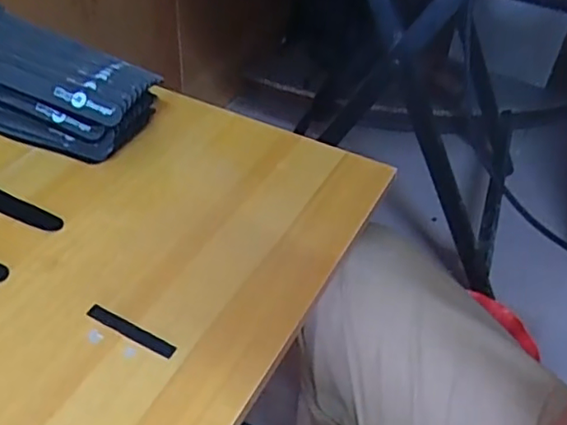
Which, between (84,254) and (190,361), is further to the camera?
(84,254)

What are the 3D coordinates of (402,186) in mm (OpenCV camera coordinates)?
(241, -53, 1227)

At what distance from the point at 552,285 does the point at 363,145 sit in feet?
1.564

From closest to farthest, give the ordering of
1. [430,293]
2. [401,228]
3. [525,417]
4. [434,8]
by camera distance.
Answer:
[525,417] → [430,293] → [434,8] → [401,228]

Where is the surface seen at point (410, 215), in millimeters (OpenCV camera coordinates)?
(260, 7, 1237)

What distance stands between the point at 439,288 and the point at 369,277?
61mm

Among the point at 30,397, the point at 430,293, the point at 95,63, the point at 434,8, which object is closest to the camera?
the point at 30,397

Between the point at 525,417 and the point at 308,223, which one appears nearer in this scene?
the point at 525,417

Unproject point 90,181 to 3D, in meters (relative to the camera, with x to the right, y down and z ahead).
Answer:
(-0.162, -0.026, 0.510)

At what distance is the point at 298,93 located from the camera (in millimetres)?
1463

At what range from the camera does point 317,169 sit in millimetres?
585

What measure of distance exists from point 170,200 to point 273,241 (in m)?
0.099

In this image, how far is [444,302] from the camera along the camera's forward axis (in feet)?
1.573

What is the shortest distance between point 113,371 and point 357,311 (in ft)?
0.618

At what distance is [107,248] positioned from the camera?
468 mm

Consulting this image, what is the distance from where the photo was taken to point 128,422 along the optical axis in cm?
36.4

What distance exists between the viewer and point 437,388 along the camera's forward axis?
44.6 centimetres

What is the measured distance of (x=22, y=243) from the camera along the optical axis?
0.466m

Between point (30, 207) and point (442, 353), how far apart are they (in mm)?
343

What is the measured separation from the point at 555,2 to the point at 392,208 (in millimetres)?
737

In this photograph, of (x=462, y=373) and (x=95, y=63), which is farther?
(x=95, y=63)

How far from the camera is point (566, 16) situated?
1.512 metres

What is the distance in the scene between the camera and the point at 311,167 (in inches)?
23.13
